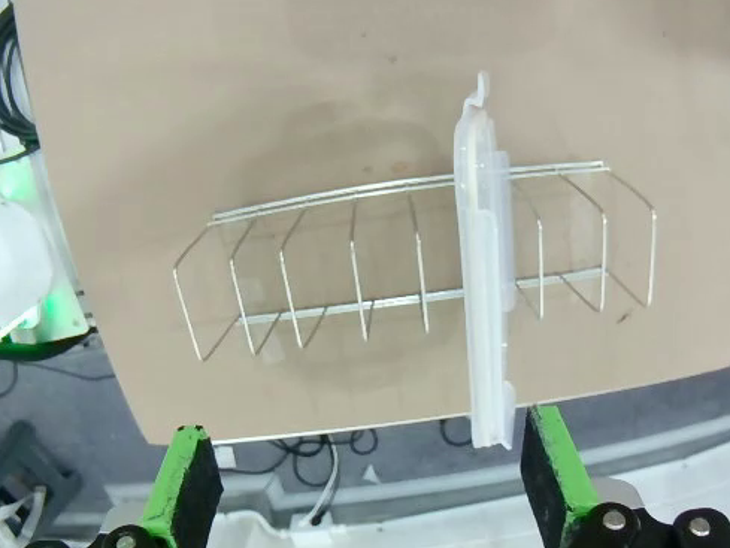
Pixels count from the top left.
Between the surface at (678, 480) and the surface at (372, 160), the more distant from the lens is the surface at (678, 480).
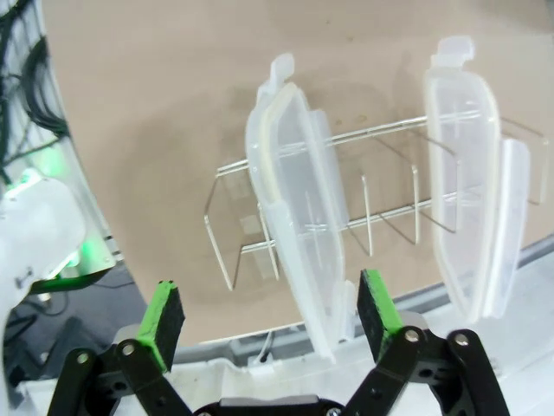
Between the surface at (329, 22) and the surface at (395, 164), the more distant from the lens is the surface at (395, 164).
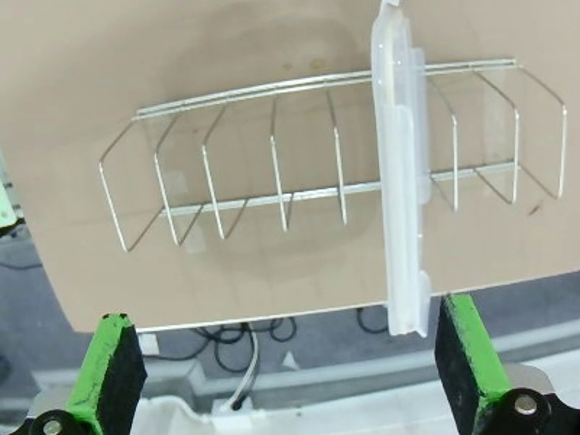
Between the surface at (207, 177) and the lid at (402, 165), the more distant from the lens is the surface at (207, 177).
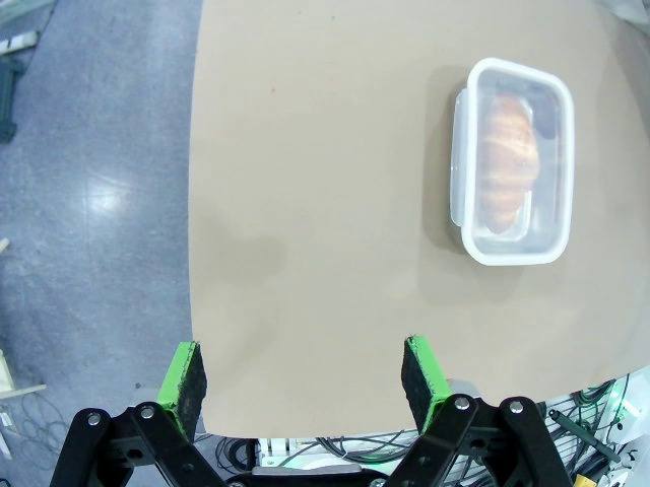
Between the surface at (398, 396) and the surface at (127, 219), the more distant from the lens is the surface at (127, 219).
